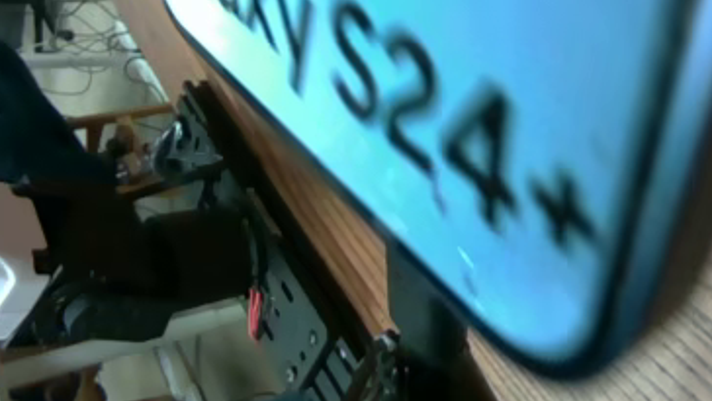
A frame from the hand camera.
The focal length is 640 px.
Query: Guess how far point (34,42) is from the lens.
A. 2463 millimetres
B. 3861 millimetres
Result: B
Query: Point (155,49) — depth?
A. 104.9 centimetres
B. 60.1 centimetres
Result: B
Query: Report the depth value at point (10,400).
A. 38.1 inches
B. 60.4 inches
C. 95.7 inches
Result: B
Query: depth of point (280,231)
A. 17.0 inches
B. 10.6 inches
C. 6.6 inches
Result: A
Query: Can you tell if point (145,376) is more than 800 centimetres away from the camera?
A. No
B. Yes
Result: A
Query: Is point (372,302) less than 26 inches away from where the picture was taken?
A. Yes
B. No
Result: A
